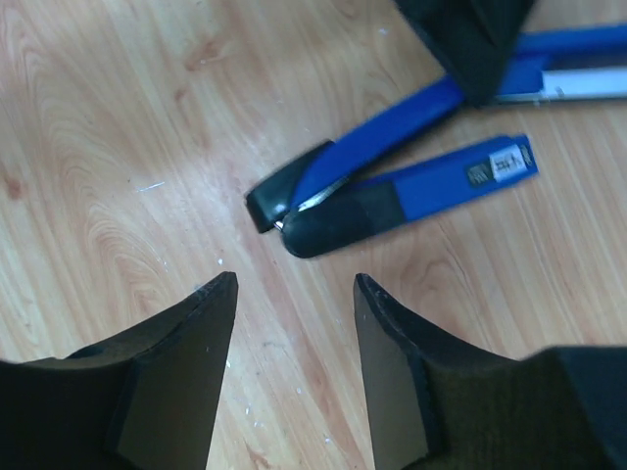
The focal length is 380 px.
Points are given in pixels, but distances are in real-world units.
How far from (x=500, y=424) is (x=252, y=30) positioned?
0.265m

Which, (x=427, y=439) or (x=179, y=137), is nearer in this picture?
(x=427, y=439)

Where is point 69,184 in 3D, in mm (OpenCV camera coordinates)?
(-173, -34, 270)

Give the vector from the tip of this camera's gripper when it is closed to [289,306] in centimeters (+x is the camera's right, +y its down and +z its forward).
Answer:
(-0.8, 3.1, 11.0)

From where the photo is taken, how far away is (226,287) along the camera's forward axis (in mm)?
134

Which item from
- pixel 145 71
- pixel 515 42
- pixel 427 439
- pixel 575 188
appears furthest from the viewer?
pixel 145 71

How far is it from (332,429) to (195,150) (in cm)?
21.4

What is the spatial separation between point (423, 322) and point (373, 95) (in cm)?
18.6

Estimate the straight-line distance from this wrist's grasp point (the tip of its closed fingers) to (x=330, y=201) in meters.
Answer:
0.066

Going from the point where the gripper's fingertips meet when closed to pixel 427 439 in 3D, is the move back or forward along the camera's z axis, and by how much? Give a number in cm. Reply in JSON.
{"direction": "back", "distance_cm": 8.5}

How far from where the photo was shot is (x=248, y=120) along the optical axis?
25.4 centimetres

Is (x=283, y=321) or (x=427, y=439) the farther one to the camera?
(x=283, y=321)

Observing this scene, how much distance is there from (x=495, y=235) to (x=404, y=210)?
3.25 inches

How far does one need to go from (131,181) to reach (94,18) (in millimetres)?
115

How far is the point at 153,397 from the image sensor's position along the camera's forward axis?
0.073m

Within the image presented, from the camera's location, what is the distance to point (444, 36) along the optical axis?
16.9 centimetres

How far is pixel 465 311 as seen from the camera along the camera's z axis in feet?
0.812

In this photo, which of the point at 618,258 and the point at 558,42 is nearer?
the point at 558,42

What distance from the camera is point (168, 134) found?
0.854ft

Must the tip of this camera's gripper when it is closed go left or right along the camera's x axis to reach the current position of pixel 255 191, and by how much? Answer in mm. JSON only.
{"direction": "left", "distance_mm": 25}

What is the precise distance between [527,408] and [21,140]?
0.339 m

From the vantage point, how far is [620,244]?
0.235m

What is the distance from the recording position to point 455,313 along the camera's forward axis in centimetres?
24.8

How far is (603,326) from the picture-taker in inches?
9.41

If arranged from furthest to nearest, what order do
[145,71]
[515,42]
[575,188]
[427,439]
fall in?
[145,71] → [575,188] → [515,42] → [427,439]

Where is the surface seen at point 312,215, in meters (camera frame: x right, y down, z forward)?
(0.001, -0.009, 0.202)

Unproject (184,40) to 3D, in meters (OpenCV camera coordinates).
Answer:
(-0.085, -0.130, 0.255)
